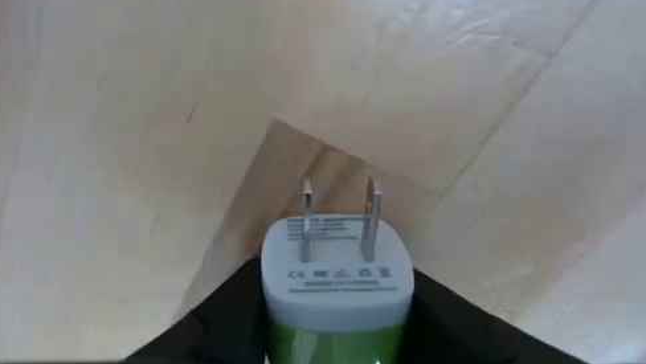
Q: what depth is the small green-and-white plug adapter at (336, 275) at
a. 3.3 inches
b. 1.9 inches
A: a.
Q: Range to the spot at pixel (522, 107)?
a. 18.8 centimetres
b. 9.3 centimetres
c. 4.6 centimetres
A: b.
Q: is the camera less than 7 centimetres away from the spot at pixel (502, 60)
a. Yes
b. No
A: b.
